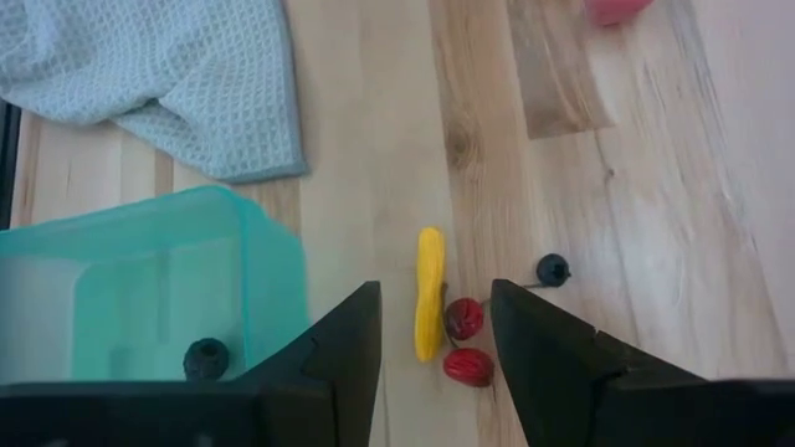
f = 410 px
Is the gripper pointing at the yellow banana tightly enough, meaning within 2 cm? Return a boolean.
False

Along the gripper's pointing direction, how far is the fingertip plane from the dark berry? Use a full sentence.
In the pointing direction, the distance still to close between the jaws and the dark berry is 7.2 cm.

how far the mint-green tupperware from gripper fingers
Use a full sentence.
From the fingertips, the distance to the mint-green tupperware comes to 22.8 cm.

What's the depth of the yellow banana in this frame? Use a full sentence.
The yellow banana appears at a camera distance of 19.8 cm.

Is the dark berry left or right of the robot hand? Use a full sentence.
Relative to the gripper, the dark berry is on the right.

